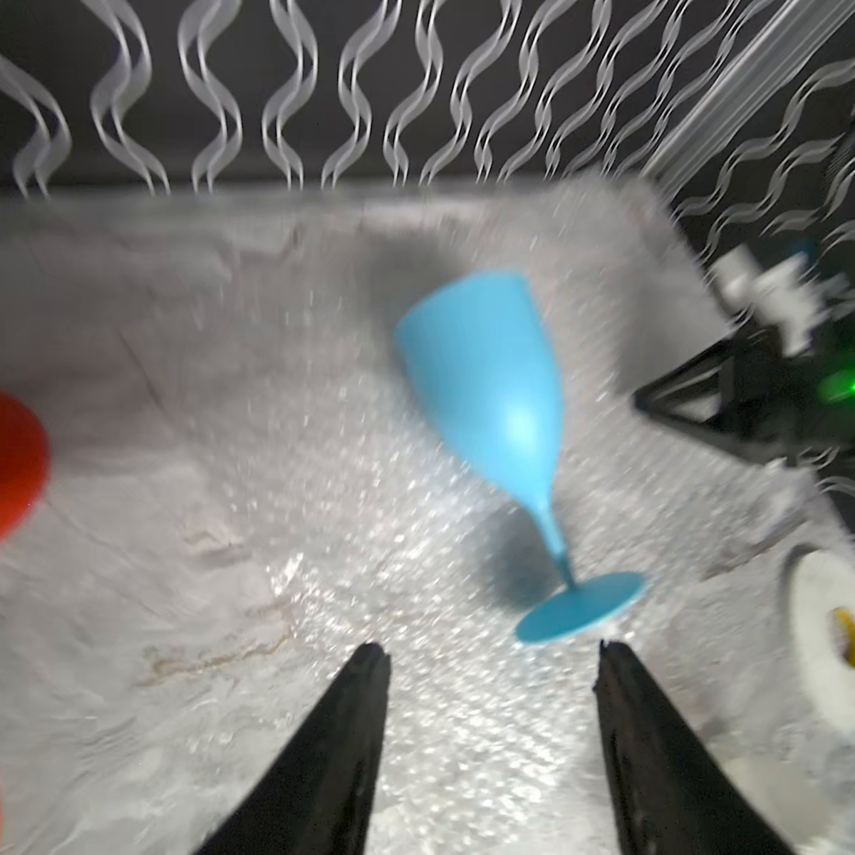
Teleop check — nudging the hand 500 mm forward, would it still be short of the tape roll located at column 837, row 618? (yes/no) no
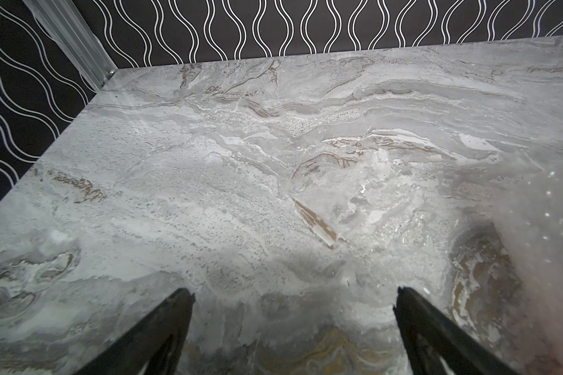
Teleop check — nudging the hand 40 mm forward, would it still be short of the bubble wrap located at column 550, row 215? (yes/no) yes
